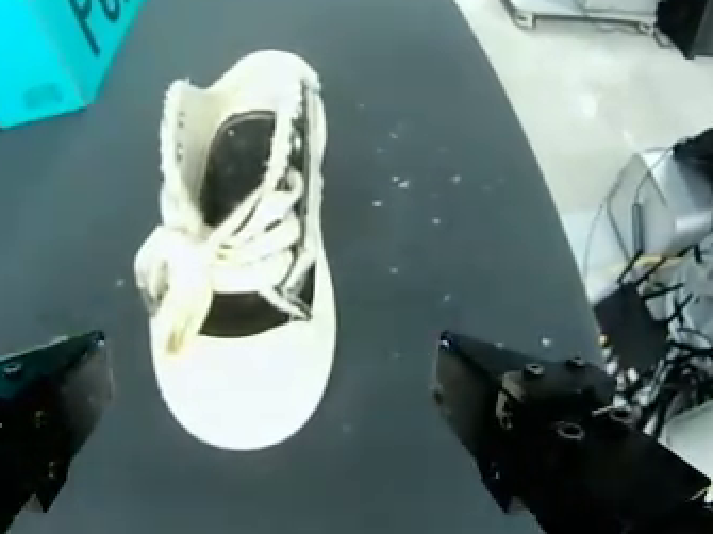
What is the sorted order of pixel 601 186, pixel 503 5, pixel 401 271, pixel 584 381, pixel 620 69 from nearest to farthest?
pixel 584 381 → pixel 401 271 → pixel 601 186 → pixel 620 69 → pixel 503 5

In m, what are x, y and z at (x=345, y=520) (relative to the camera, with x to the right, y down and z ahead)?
(0.001, 0.129, 0.203)

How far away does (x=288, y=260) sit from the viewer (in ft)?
0.661

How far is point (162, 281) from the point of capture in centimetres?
19.0

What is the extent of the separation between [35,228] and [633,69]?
6.334ft

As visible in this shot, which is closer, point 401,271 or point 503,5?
point 401,271

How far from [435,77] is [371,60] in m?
0.061

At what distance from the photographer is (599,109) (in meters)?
1.317

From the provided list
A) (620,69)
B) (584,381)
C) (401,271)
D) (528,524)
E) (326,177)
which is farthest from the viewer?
(620,69)

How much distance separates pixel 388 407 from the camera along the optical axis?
0.757 feet

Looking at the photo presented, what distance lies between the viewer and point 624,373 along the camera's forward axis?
32.32 inches

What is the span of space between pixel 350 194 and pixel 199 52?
0.244 metres

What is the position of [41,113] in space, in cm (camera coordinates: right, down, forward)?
(-31.4, -14.6, 35.2)

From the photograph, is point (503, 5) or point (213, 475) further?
point (503, 5)

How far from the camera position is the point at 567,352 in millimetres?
239

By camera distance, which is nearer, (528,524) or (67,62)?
(528,524)

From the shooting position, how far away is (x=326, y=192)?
11.80 inches

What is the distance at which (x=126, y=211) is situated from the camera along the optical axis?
299mm

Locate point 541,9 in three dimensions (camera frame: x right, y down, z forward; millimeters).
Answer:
(806, -979, 1504)

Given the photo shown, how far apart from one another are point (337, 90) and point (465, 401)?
0.308m

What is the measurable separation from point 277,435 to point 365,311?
0.087 metres

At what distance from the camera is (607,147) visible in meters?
1.232

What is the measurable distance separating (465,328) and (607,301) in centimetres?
81.8
